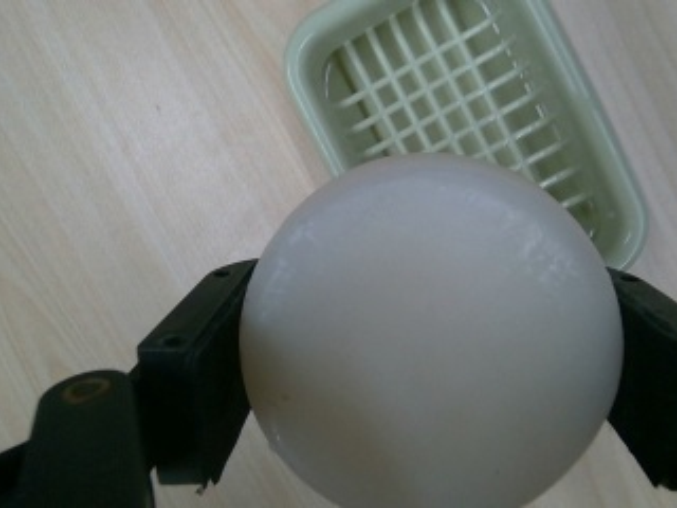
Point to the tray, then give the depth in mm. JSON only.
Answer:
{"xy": [348, 53], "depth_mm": 159}

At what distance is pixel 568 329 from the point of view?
7.0cm

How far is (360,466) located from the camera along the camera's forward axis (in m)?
0.078

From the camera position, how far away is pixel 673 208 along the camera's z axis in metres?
0.165

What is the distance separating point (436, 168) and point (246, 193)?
0.425ft

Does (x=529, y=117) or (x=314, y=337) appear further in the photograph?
(x=529, y=117)

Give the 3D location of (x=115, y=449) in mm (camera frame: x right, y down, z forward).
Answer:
(-26, 23, 56)

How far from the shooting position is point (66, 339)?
0.210m

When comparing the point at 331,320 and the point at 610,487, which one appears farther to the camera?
the point at 610,487

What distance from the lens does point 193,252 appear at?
0.197 metres

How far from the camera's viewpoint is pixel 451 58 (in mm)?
159

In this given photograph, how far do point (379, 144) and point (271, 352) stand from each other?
0.112 metres

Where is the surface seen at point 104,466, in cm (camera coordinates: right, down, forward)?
(-2.6, 2.4, 5.3)

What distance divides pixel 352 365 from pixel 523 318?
28 mm

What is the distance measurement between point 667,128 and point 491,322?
0.147 metres

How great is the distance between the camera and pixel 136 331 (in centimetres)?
20.4

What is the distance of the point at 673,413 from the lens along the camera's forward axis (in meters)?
0.065

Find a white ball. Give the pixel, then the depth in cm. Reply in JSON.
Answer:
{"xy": [430, 327], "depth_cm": 7.2}

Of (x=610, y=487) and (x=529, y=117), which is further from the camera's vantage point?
(x=610, y=487)
